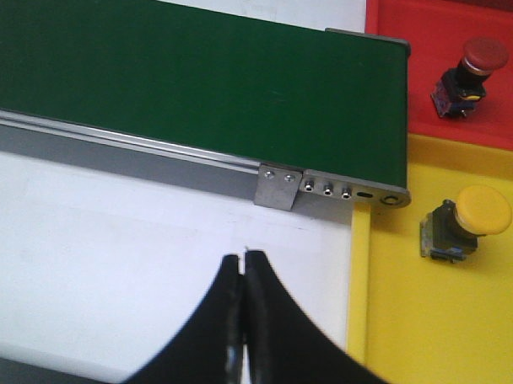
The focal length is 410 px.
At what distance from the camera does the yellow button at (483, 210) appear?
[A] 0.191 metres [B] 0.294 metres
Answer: [B]
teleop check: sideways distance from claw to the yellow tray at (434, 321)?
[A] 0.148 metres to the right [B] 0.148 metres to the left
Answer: [A]
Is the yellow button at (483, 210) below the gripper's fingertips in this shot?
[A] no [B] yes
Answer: [A]
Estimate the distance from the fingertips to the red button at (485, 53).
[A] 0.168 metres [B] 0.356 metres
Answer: [B]
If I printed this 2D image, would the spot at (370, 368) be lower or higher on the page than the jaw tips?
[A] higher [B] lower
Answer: [B]
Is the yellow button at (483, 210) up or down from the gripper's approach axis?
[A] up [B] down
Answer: [B]
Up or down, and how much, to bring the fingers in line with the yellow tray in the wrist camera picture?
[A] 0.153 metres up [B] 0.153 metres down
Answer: [B]
